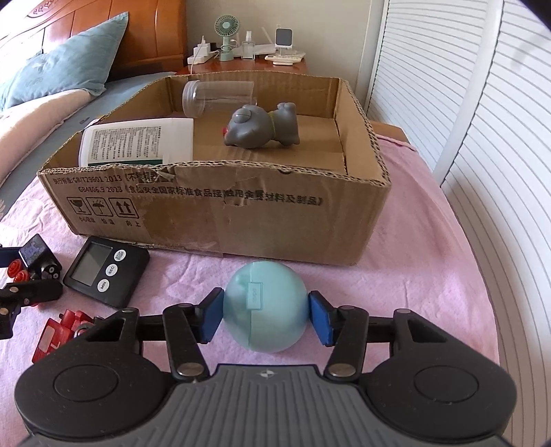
<question>Of the surface at column 174, row 35 and the surface at column 462, row 192, which one is farther from the camera?
A: the surface at column 174, row 35 B: the surface at column 462, row 192</question>
<answer>A</answer>
<question>Of the surface at column 215, row 166 and the surface at column 349, row 254, which one is farther from the camera?
A: the surface at column 215, row 166 B: the surface at column 349, row 254</question>
<answer>B</answer>
<question>Of the surface at column 271, row 88 and the surface at column 177, row 188, which one is farther from the camera?
A: the surface at column 271, row 88 B: the surface at column 177, row 188</question>
<answer>A</answer>
<question>the depth at the surface at column 431, row 269?
A: 180 mm B: 1465 mm C: 362 mm D: 729 mm</question>
<answer>A</answer>
<question>How distant is the surface at column 271, row 88 from the surface at column 177, row 188?
A: 244 mm B: 1006 mm C: 496 mm</question>
<answer>A</answer>
<question>Tell me how far it is between the surface at column 462, row 192 and the surface at column 431, row 269.
A: 125 mm B: 370 mm C: 215 mm D: 73 mm</question>
<answer>B</answer>
<question>Between the surface at column 349, row 254 and the surface at column 174, row 35, how far is it?
A: 1092 mm B: 621 mm</question>
<answer>A</answer>
